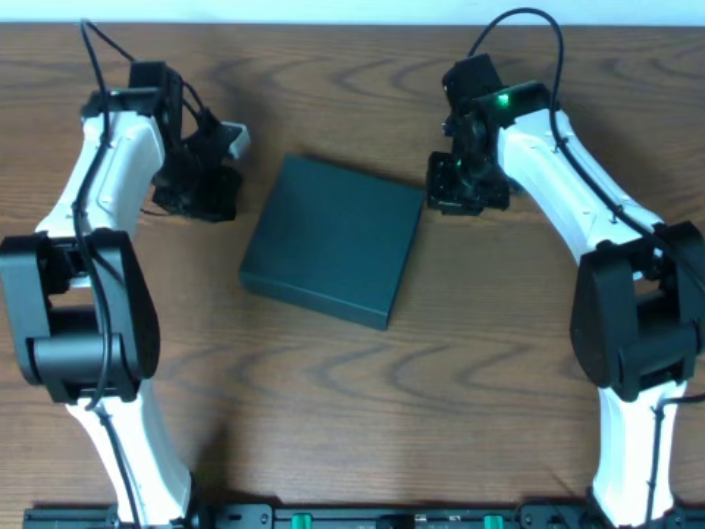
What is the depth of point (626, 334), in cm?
51.8
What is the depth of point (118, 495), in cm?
63.4
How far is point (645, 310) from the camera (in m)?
0.542
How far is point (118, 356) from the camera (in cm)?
51.2
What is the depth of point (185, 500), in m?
0.682
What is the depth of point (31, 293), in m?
0.494
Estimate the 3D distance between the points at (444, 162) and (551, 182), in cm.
25.5
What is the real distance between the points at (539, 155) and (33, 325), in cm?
43.7
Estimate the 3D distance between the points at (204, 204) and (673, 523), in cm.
62.2
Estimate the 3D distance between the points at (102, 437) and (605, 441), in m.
0.459
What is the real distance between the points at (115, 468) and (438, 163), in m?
0.486
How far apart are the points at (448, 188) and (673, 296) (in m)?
0.327
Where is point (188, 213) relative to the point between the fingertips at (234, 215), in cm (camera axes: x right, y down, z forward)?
-3.7, 0.5, -8.8
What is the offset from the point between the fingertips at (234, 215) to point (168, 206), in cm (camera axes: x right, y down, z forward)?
-6.5, -0.5, -7.9
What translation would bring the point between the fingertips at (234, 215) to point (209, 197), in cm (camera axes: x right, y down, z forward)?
-0.8, -1.4, -10.1
